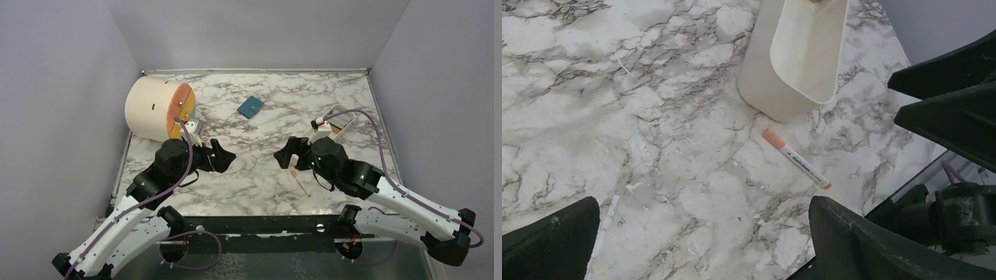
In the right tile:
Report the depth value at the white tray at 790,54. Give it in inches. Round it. 22 inches.
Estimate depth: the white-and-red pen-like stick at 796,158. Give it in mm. 487 millimeters.
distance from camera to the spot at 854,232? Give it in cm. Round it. 11 centimeters.
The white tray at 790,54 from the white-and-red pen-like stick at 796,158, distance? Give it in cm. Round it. 17 centimeters.
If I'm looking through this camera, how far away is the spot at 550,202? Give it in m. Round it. 0.31 meters.
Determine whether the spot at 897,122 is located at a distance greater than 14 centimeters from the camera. Yep.
